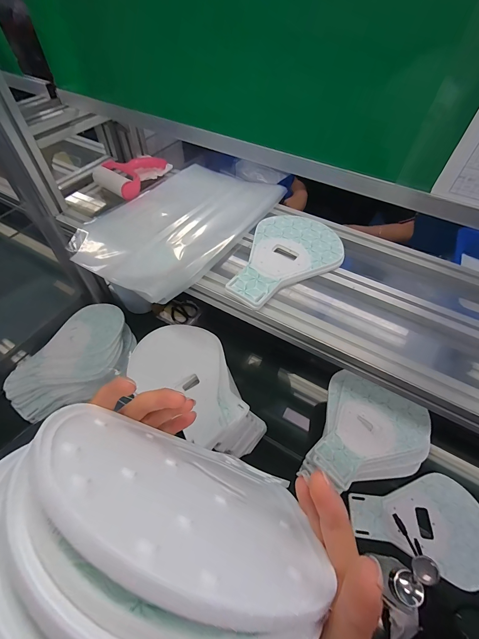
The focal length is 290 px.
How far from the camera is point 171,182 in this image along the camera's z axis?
0.704 m

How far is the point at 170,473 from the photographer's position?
0.589ft

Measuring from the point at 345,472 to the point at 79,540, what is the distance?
0.484 metres

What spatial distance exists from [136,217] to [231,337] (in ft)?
1.938

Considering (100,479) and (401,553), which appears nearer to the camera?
(100,479)

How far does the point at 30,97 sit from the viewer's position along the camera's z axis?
1.908 feet

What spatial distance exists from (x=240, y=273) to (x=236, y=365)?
0.651m

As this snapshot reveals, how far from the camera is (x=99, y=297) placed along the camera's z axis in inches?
33.54

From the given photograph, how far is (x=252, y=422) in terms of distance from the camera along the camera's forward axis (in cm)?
51.9

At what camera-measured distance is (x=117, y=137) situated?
0.750 metres

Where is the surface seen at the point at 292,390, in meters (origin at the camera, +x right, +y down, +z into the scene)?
(0.187, 0.250, 1.028)

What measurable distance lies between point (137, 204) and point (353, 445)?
65.4 centimetres

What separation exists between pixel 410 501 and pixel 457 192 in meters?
0.563

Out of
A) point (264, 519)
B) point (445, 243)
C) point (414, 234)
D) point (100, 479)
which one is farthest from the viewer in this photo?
point (414, 234)

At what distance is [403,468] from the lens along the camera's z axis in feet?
1.853

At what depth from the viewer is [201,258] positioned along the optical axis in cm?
53.3

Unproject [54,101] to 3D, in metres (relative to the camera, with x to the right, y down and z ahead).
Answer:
(-0.373, -0.440, 0.587)

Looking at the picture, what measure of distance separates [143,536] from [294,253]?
49.9 centimetres

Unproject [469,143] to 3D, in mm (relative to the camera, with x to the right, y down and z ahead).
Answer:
(247, -189, 312)

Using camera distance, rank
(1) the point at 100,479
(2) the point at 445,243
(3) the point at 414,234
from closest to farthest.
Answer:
(1) the point at 100,479, (2) the point at 445,243, (3) the point at 414,234

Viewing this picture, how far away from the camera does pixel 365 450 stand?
526 millimetres

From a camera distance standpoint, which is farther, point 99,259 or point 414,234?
point 414,234

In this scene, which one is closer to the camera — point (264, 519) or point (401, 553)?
point (264, 519)
